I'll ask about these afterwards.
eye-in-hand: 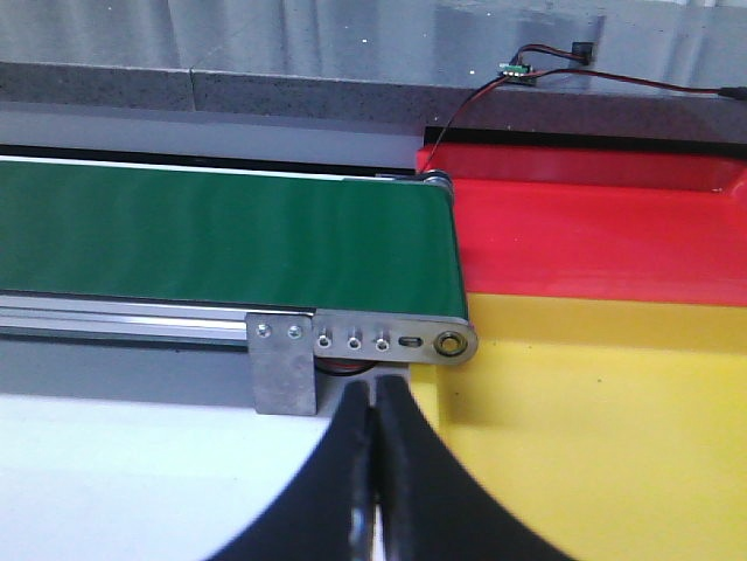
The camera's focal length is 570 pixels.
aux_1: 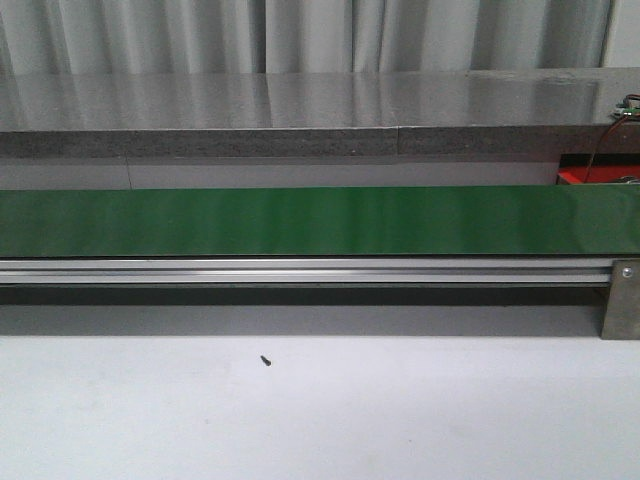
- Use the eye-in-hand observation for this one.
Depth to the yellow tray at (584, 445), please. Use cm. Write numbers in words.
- Thirty centimetres
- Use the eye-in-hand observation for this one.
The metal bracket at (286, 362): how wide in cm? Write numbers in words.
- Three centimetres
